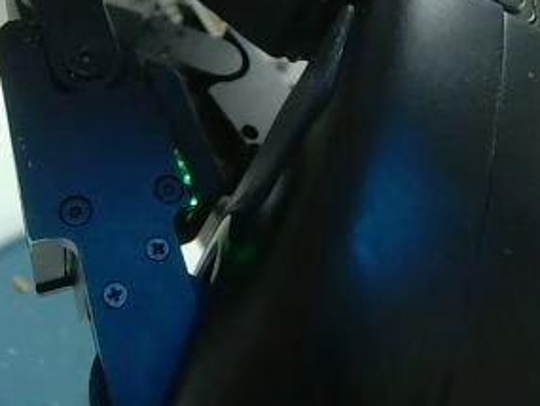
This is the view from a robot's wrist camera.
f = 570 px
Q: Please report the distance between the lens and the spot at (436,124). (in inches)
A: 2.5 inches
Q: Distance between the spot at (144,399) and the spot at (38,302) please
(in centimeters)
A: 29.6 centimeters
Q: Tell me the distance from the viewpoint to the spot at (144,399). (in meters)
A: 0.070 meters
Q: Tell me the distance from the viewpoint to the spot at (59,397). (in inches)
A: 12.5 inches
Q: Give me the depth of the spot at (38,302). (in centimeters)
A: 33.8 centimeters
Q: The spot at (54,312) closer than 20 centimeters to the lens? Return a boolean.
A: false
